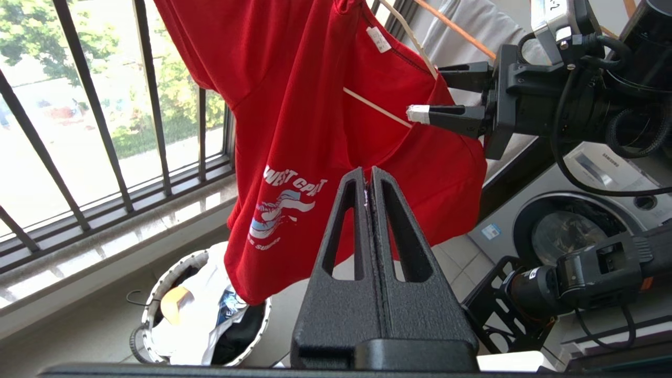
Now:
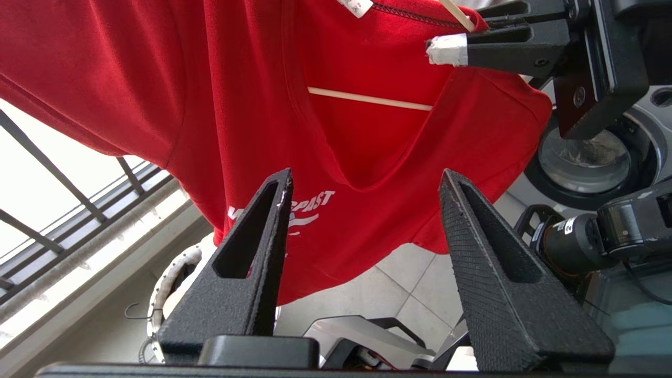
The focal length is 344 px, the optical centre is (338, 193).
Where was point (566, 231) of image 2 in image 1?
[530, 276]
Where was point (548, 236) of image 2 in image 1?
[517, 281]
